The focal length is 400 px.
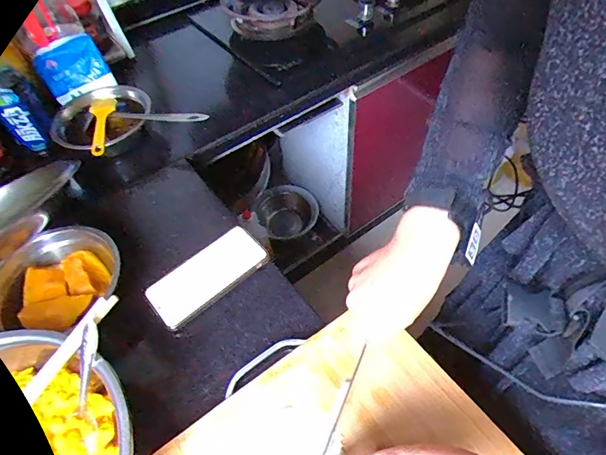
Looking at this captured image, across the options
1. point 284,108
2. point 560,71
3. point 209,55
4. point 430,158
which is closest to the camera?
point 560,71

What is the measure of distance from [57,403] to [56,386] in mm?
17

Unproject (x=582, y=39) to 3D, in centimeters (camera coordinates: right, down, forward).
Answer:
(13.6, -9.1, 19.5)

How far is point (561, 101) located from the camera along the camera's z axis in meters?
0.208

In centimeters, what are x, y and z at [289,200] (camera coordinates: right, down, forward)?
(-4.1, -8.5, 125.4)

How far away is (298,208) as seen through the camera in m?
1.277

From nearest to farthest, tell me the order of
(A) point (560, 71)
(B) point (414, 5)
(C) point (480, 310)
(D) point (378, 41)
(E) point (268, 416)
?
1. (A) point (560, 71)
2. (E) point (268, 416)
3. (C) point (480, 310)
4. (D) point (378, 41)
5. (B) point (414, 5)

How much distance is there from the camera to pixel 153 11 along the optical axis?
809 mm

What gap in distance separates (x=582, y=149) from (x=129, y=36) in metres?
0.864

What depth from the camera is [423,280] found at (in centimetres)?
36.7

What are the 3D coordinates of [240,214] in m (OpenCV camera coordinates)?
(-0.166, -0.036, 1.071)

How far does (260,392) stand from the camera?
1.410 feet

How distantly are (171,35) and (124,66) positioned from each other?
0.170 metres

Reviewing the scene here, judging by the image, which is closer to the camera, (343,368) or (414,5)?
(343,368)

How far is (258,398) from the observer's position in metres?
0.426

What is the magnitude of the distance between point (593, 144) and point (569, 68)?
0.044 meters

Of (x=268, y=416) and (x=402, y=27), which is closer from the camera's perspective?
(x=268, y=416)

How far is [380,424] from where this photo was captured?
0.409 metres

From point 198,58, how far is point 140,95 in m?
0.516

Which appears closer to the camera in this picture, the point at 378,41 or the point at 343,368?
the point at 343,368

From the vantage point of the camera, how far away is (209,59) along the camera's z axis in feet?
3.734

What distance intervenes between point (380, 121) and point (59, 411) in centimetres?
89.5

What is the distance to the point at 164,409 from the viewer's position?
16.63 inches
